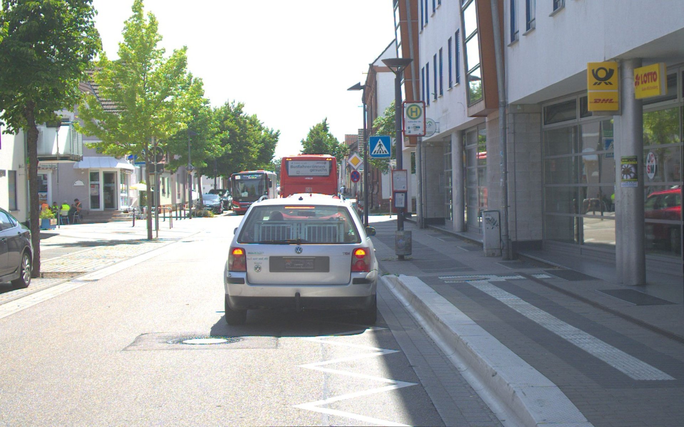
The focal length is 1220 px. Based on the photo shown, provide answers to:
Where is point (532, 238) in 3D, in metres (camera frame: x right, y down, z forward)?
(3.93, 0.60, 24.92)

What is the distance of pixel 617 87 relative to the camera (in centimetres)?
1631

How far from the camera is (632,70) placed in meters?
16.3

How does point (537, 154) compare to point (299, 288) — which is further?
point (537, 154)

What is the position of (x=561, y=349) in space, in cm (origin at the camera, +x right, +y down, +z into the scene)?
(190, 120, 1049)

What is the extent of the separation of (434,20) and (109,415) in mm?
37278

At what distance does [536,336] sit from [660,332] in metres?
1.22

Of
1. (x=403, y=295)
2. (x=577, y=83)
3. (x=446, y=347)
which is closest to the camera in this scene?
(x=446, y=347)

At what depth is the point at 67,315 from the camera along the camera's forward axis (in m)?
15.7

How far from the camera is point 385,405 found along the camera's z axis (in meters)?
8.68

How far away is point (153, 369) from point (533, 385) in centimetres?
360

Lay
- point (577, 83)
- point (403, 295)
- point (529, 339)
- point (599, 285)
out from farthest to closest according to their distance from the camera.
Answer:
point (577, 83) → point (403, 295) → point (599, 285) → point (529, 339)

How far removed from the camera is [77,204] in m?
63.2

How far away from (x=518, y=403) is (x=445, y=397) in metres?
0.91

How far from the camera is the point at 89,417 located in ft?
27.6

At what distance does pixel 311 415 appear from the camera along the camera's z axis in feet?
27.2

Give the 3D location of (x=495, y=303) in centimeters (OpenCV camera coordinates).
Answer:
(187, 112, 1467)

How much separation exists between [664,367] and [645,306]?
14.8 ft

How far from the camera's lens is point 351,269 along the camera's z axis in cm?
1289

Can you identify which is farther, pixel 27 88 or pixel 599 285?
pixel 27 88

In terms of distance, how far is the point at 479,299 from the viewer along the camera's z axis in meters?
15.2

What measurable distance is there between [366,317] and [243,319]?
4.51ft

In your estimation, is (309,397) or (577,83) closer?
(309,397)
